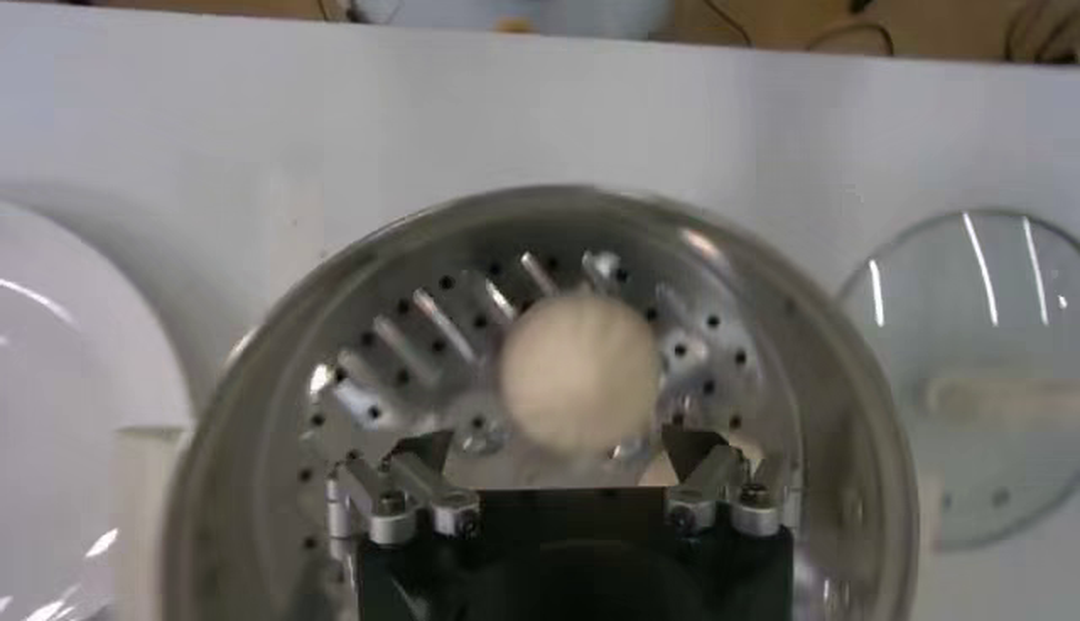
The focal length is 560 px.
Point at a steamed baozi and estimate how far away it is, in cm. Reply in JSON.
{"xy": [579, 372], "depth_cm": 23.4}
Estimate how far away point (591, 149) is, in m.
0.415
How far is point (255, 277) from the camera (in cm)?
39.7
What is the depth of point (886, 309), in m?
0.457
